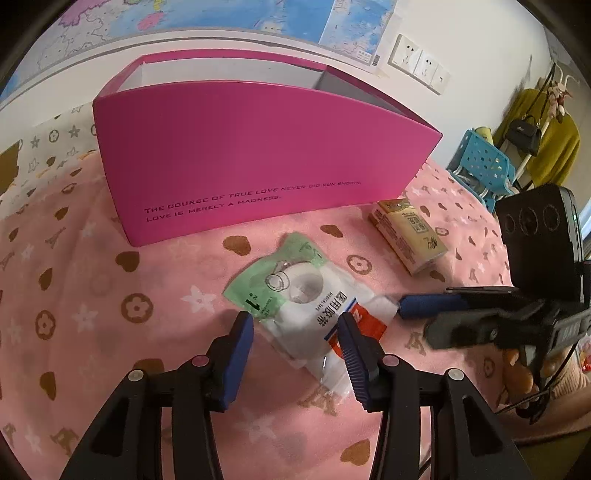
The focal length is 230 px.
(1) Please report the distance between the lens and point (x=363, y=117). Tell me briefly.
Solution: The range from the camera to point (x=363, y=117) is 12.8 cm.
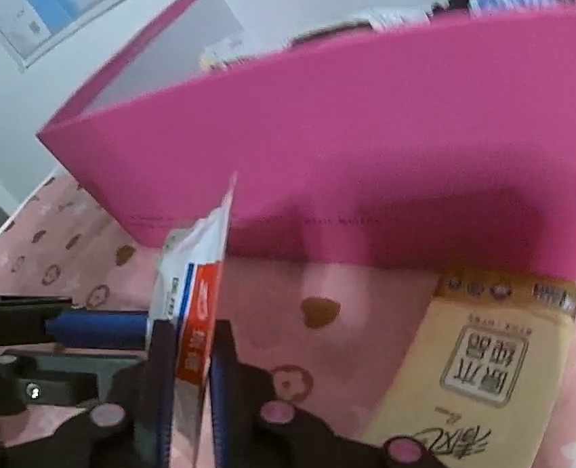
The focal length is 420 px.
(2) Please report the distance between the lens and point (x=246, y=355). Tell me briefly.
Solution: The range from the camera to point (x=246, y=355) is 17.6 cm.
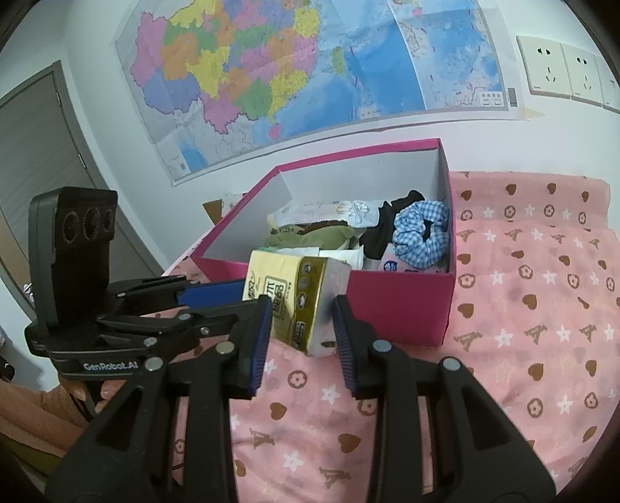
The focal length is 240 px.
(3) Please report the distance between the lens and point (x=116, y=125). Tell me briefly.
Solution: The range from the camera to point (x=116, y=125) is 69.8 cm.
